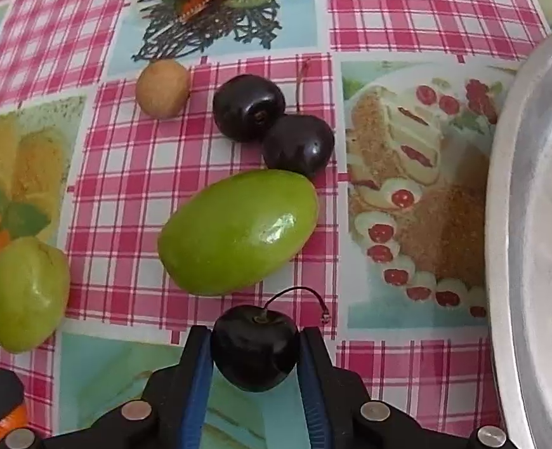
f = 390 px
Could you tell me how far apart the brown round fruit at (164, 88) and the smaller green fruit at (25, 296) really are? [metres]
0.102 meters
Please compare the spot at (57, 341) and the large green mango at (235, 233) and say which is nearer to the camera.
the large green mango at (235, 233)
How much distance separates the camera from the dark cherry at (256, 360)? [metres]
0.113 meters
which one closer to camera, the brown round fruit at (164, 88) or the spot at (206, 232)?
the spot at (206, 232)
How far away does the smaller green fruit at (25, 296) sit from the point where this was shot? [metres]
0.127 meters
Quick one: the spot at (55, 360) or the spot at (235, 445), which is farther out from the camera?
the spot at (55, 360)
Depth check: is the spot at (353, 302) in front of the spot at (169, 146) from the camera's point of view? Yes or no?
yes
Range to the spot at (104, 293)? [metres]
0.154 meters
